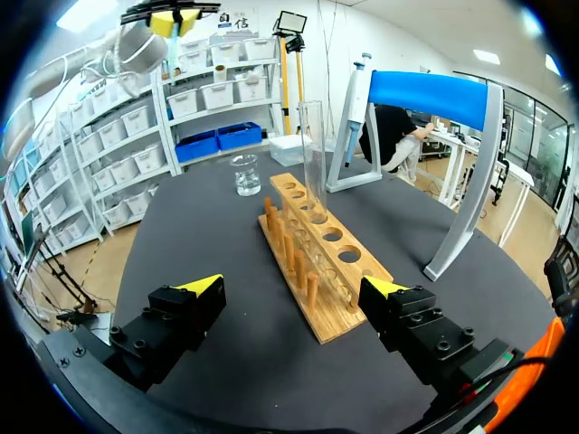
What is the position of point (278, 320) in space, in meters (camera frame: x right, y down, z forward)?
(-0.017, 0.127, 0.195)

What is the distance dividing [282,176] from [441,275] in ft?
0.98

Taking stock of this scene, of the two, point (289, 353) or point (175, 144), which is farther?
point (175, 144)

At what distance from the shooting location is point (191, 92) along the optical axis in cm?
130.3

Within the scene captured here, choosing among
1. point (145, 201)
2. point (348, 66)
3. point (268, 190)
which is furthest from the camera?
point (348, 66)

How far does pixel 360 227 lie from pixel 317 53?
2.65m

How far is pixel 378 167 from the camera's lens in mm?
447

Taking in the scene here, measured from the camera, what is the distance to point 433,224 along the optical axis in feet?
0.98

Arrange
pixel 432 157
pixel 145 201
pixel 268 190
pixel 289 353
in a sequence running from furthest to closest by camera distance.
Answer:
pixel 432 157, pixel 145 201, pixel 268 190, pixel 289 353

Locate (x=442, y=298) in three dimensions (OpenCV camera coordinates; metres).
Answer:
(0.201, 0.118, 0.177)

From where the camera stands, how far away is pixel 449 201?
1.35 m

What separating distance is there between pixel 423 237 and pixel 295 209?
236mm

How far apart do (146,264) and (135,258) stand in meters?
0.05

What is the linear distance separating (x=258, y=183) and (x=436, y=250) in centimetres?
40.0

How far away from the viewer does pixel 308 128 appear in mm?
153

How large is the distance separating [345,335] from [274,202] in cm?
29.8

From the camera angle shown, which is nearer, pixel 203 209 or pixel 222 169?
pixel 203 209

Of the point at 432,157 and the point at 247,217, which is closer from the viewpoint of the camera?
the point at 247,217

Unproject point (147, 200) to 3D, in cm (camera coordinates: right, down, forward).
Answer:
(-157.7, -11.6, 163.5)

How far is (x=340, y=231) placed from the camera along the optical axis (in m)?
0.19

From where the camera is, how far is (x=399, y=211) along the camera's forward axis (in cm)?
34.5

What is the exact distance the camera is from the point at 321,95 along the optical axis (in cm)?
224.5

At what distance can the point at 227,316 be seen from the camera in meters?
0.20
